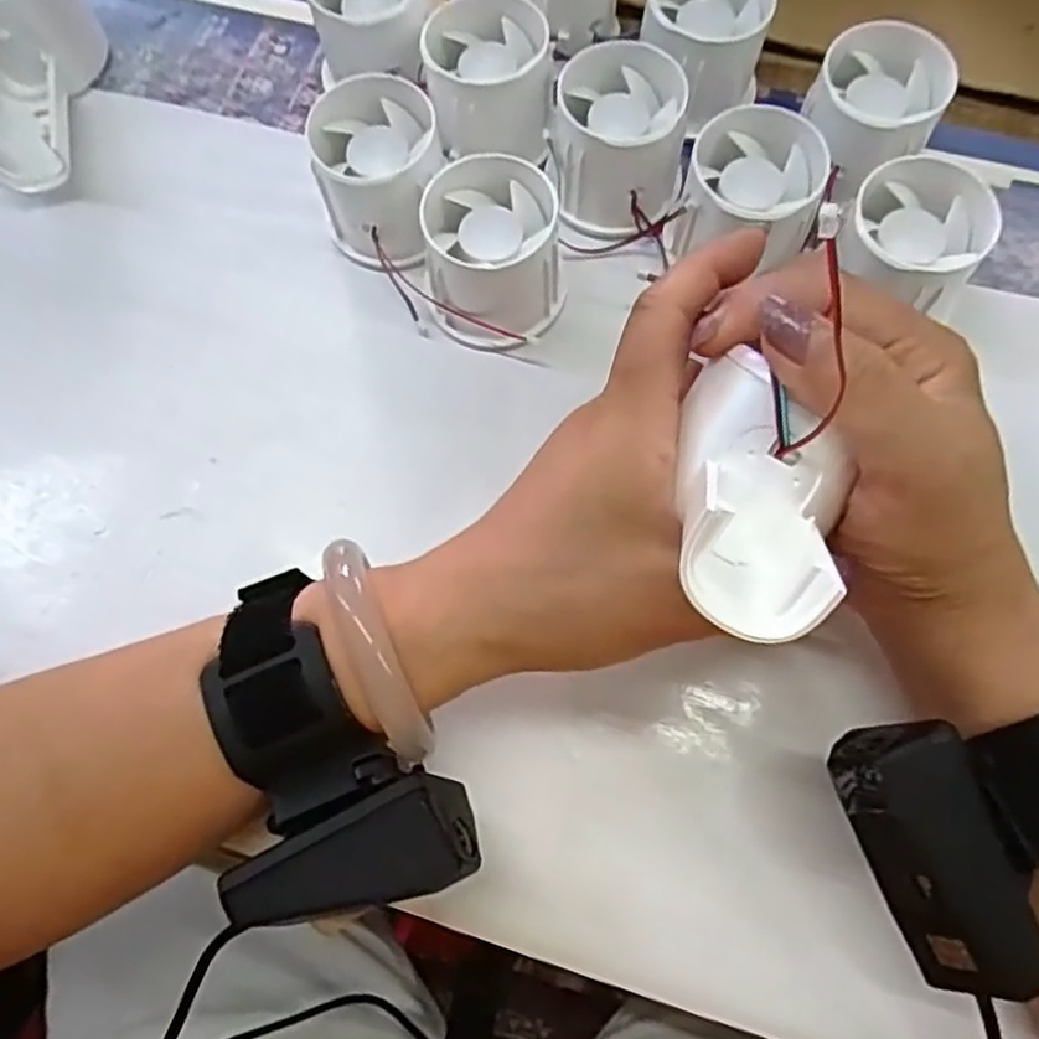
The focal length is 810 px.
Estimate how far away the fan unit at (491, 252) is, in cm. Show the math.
Edge pixels: (491, 152), (491, 351)
Physical span ≈ 7.8 cm
Span in pixels = 351 − 152 = 199 px
Depth = focal length × physical span ÷ span in pixels = 810 × 7.8 ÷ 199 = 31.7 cm
